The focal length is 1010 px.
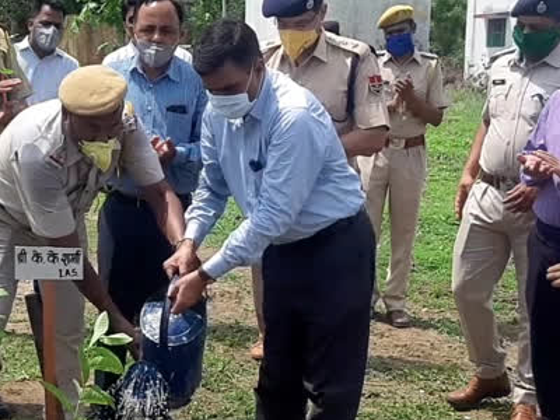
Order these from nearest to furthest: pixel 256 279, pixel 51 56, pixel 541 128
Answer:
pixel 541 128, pixel 256 279, pixel 51 56

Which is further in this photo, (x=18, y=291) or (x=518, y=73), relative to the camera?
(x=18, y=291)

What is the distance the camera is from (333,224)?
12.3 ft

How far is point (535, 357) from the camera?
4.58m

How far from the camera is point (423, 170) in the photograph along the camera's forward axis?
715 centimetres

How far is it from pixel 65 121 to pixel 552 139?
2188 mm

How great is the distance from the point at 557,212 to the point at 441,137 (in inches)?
555

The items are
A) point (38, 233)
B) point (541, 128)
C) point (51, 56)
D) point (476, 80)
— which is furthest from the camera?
point (476, 80)

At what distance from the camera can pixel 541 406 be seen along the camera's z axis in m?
4.62

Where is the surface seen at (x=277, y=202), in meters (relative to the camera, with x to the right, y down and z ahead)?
(-0.01, -0.03, 3.53)

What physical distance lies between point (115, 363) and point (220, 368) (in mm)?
2616

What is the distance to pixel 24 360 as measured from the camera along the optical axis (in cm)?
593

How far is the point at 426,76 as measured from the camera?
729 centimetres

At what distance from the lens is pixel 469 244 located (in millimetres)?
5353

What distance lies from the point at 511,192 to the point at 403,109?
7.48ft

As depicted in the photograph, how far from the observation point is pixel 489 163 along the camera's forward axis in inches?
204

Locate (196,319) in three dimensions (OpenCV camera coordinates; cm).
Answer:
(-32, 43, 391)

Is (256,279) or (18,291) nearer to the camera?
(256,279)

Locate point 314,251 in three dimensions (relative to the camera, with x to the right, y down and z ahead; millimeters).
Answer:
(125, 152, 3733)

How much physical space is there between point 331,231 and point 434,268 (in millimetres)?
5115

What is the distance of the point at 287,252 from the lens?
3.78 meters

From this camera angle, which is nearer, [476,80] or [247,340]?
[247,340]

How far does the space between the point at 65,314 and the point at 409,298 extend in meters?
4.06
